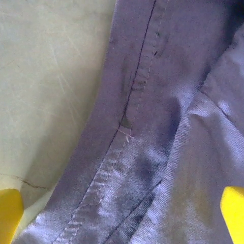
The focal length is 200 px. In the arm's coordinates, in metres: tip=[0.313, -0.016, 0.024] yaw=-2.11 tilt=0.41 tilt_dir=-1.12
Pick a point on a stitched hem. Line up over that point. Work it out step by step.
Stitched hem: at (112, 168)
Where the gripper would land: (117, 192)
Gap right in the image: about -0.003 m
Gap up in the image: about 0.012 m
Image right, in the arm's axes = (cos(yaw), sin(yaw)) = (cos(-2.11), sin(-2.11)) = (-0.513, -0.858)
Image up, in the arm's axes = (-sin(yaw), cos(yaw)) = (0.858, -0.513)
Move = gap right * image right + gap up * image up = -0.003 * (-0.513, -0.858) + 0.012 * (0.858, -0.513) = (0.012, -0.004) m
Target = tip + move = (0.313, -0.016) + (0.012, -0.004) = (0.325, -0.020) m
Distance to move = sqrt(0.012^2 + (-0.004)^2) = 0.013 m
Lined up to begin with (within 0.02 m)? 0.013 < 0.02, so yes
